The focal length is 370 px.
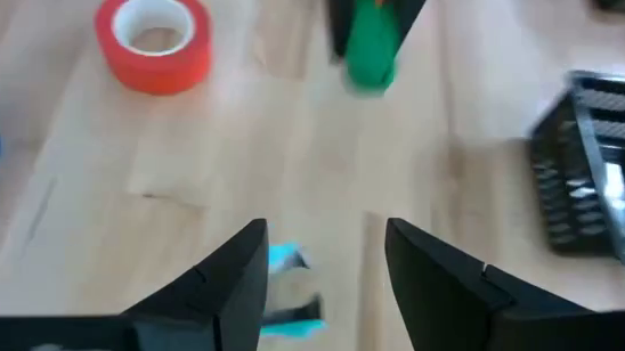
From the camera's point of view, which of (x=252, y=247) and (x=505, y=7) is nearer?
(x=252, y=247)

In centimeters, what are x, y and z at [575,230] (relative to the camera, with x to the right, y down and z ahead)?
(14.8, 3.1, 21.2)

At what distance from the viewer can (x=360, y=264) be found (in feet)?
0.67

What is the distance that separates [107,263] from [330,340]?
0.12m

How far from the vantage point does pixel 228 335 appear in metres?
0.07

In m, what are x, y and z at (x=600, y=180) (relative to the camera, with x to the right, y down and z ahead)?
(0.149, 0.003, 0.196)

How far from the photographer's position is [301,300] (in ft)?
0.62

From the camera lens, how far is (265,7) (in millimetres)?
253

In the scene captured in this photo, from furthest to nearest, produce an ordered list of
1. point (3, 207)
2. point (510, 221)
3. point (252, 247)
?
point (510, 221) > point (3, 207) > point (252, 247)

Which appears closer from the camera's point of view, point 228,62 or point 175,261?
point 175,261

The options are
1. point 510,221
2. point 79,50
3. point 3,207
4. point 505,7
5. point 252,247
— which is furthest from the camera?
point 505,7

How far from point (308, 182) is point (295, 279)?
0.179ft

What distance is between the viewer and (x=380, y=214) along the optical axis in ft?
0.71

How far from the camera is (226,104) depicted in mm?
220

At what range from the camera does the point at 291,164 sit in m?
0.22

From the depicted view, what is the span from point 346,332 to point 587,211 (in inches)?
5.71

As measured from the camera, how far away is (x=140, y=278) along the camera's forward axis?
0.18 metres

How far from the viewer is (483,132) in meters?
0.26

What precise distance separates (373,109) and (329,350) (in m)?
0.14

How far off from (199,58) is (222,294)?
17.4cm

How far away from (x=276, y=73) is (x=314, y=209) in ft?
0.30

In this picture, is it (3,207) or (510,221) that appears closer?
(3,207)

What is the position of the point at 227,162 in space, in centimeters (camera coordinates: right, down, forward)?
(-4.8, -0.7, 20.7)
